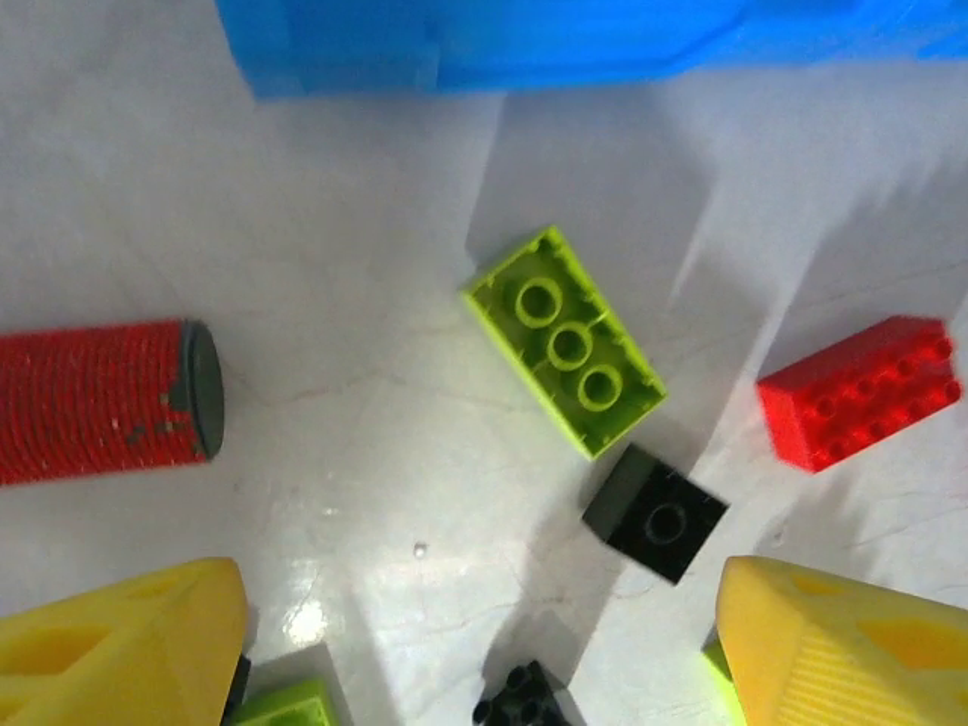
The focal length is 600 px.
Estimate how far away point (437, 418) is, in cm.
19.0
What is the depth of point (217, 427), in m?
0.161
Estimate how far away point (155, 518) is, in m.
0.177
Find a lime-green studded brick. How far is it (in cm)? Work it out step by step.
Location: (539, 303)
Endpoints: (508, 258), (628, 429)
Size in pixels = sqrt((628 - 508)^2 + (429 - 258)^2) = 209 px
Actual size ≈ 6.2 cm
Distance = focal length * actual size / size in pixels = 600 * 6.2 / 209 = 17.8 cm
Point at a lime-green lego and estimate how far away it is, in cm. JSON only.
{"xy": [300, 704], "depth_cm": 18.0}
